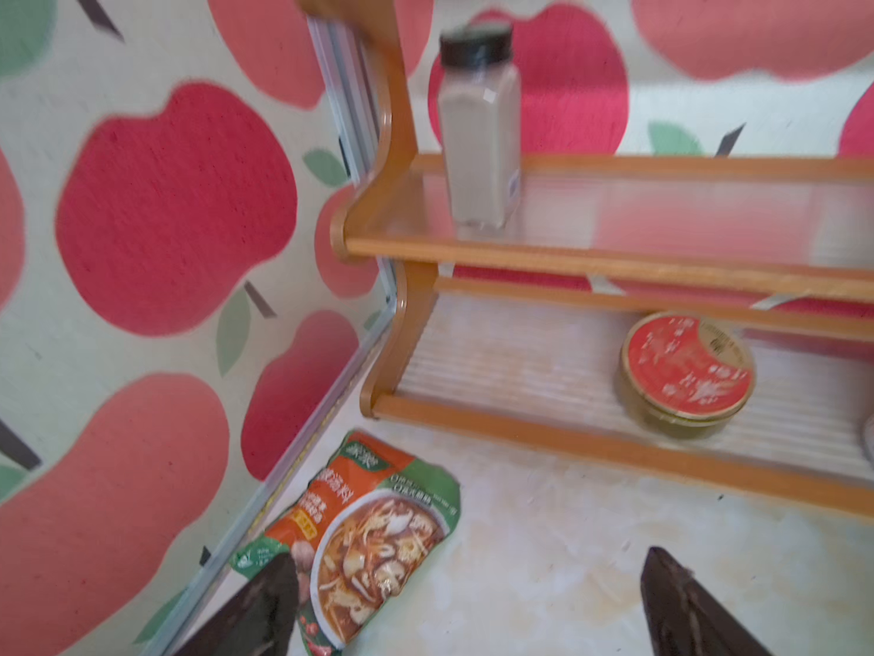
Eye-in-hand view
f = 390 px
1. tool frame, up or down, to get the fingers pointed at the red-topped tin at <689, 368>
Down
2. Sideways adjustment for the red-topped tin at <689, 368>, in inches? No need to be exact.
7 inches right
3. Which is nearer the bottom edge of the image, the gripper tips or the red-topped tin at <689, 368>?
The gripper tips
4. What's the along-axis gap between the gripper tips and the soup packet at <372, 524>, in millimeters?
140 millimeters
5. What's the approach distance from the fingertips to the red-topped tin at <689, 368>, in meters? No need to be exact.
0.21 meters
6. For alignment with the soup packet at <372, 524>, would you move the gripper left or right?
Left
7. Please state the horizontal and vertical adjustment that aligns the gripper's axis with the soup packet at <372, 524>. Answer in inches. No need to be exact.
3 inches left, then 6 inches down
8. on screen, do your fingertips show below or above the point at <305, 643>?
Above
